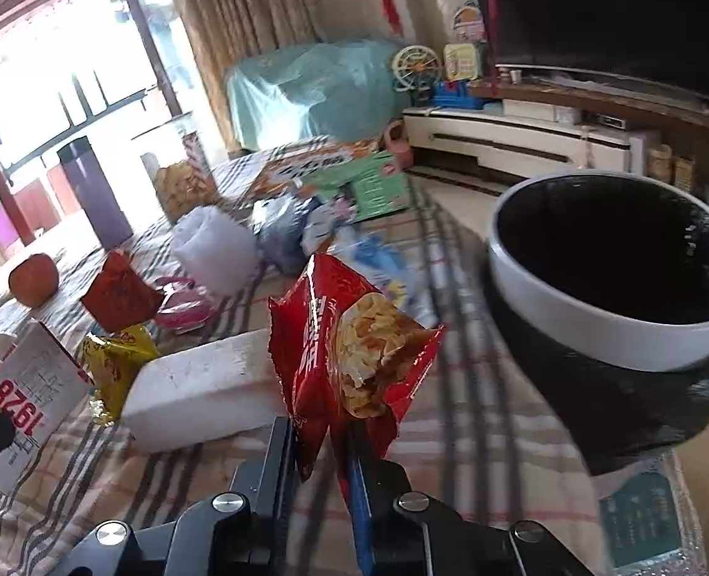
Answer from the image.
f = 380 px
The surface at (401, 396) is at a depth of 4 in.
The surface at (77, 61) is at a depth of 98 in.
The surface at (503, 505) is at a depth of 5 in.
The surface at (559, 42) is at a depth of 43 in.
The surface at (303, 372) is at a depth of 4 in.
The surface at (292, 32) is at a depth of 92 in.
